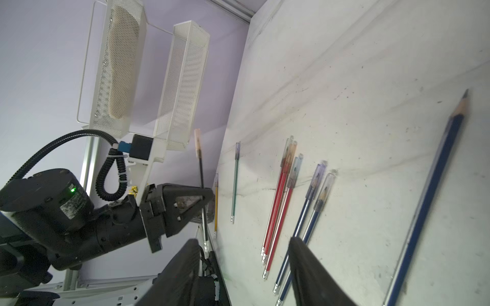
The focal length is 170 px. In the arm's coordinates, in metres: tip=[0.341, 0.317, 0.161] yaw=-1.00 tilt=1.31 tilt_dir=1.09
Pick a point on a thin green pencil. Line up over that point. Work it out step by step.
Thin green pencil: pixel (237, 145)
Where the gripper would land: (384, 252)
Gap right in the image ~ -0.289 m
Gap up in the image ~ 0.259 m
Image right, in the arm's axes = (cos(yaw), sin(yaw)) = (cos(-1.00), sin(-1.00)) = (0.540, -0.841)
Image up, in the arm's axes = (-sin(yaw), cos(yaw)) = (0.841, 0.540)
Move = gap right * image right + gap up * image up = -0.289 * (0.540, -0.841) + 0.259 * (0.841, 0.540) = (0.062, 0.383) m
Target = tip + move = (0.341, 0.317) + (0.062, 0.383) = (0.403, 0.700) m
Distance to move = sqrt(0.062**2 + 0.383**2) = 0.388 m
Lined up before the move (within 0.02 m)? 0.388 >= 0.02, so no
